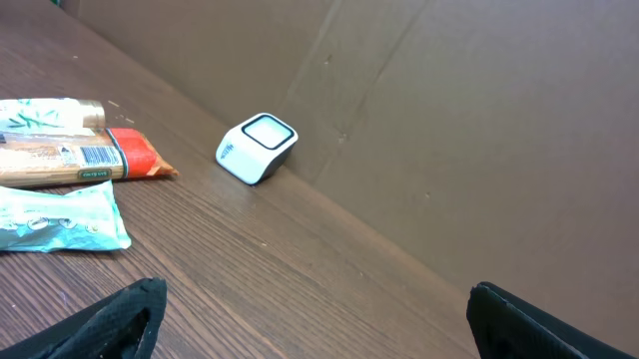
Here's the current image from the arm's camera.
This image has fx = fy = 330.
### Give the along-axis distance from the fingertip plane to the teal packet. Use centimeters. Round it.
15 centimetres

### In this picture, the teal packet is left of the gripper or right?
left

